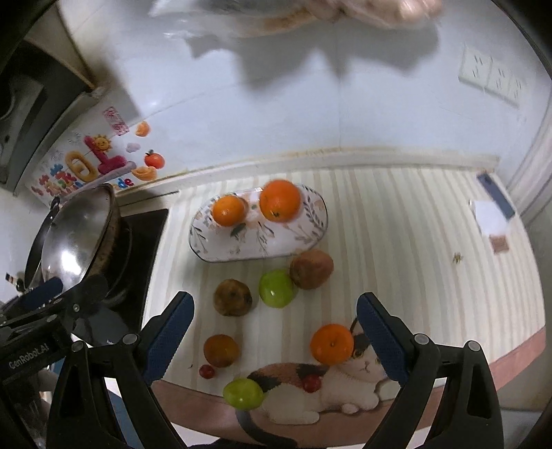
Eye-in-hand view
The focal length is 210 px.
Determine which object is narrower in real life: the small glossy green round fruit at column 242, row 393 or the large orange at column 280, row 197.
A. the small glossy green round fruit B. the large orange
A. the small glossy green round fruit
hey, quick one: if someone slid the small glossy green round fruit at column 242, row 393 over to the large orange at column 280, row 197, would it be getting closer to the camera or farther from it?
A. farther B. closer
A. farther
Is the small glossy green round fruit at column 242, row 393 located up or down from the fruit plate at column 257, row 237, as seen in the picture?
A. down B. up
A. down
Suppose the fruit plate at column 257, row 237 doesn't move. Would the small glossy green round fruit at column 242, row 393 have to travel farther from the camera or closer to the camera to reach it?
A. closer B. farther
B. farther
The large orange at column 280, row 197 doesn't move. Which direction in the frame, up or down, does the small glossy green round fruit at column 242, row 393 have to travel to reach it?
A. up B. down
A. up
